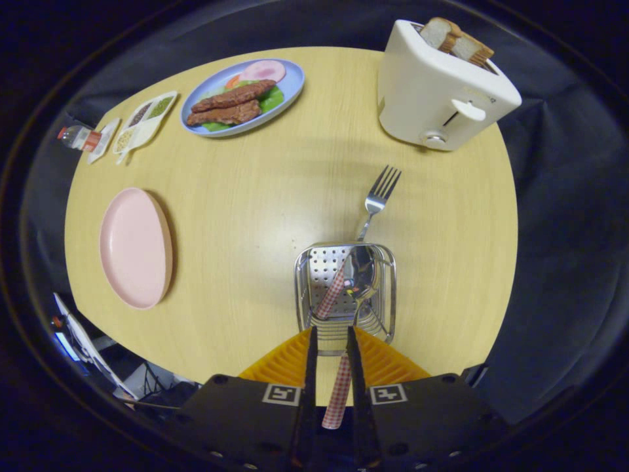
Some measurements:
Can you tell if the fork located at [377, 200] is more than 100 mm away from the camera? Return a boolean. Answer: true
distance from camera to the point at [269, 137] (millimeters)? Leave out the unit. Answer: 267
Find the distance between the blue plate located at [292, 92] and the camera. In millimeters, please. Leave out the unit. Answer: 249
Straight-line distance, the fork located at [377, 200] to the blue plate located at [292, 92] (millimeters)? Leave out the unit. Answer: 235
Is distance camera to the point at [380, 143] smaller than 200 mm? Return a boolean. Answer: false
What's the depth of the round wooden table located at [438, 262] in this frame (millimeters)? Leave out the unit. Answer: 242
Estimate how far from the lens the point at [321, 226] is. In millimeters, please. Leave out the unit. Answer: 257
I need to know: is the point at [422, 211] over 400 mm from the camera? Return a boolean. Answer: false
